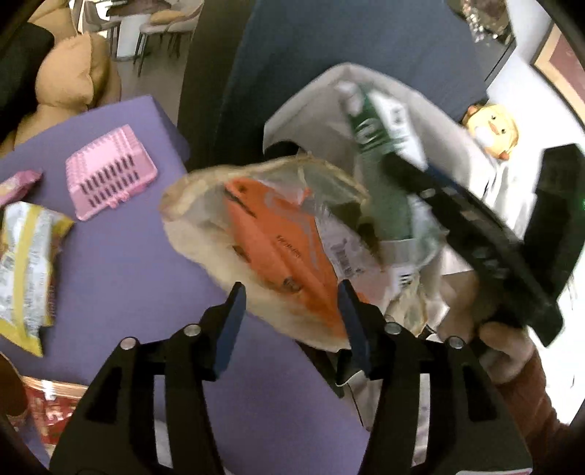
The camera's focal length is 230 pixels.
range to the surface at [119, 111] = 20.0 cm
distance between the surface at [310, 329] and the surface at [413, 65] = 52.2 cm
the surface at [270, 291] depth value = 15.1 cm
